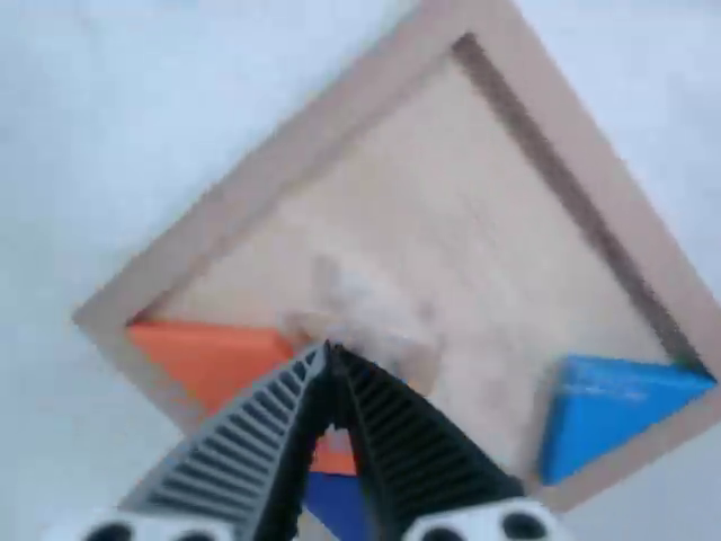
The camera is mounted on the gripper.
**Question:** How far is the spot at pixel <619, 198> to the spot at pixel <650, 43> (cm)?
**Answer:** 3.4

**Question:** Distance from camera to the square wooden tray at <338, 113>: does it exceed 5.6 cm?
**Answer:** yep

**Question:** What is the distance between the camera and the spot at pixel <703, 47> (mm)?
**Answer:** 110

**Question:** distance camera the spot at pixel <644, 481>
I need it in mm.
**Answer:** 141

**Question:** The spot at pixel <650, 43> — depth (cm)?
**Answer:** 11.1

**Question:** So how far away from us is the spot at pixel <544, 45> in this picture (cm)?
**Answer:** 11.2

